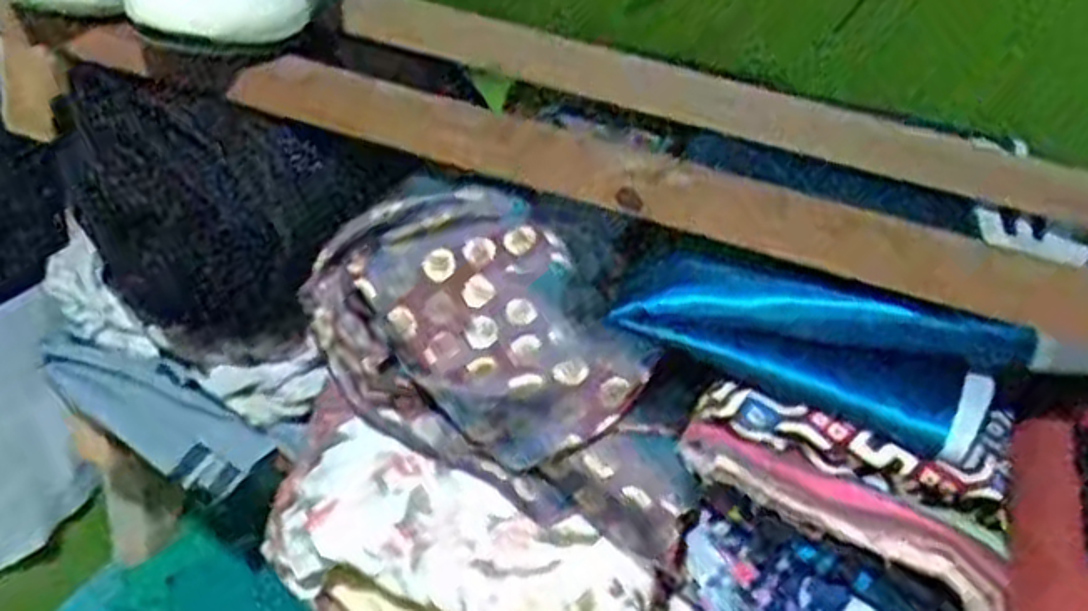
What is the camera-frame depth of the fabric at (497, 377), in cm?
60.0
